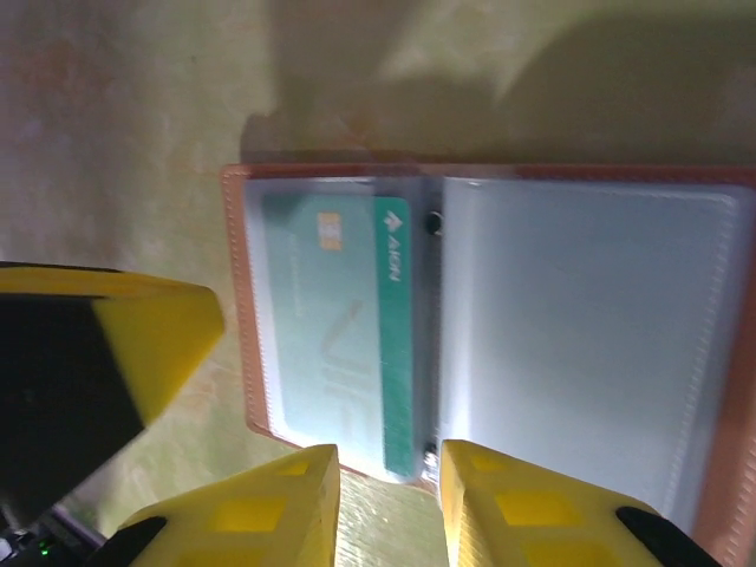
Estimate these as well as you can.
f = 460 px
Work out how far the gripper fingertips are from the teal credit card at <339, 260>. [meters] Answer in JSON.
Answer:
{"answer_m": 0.061}
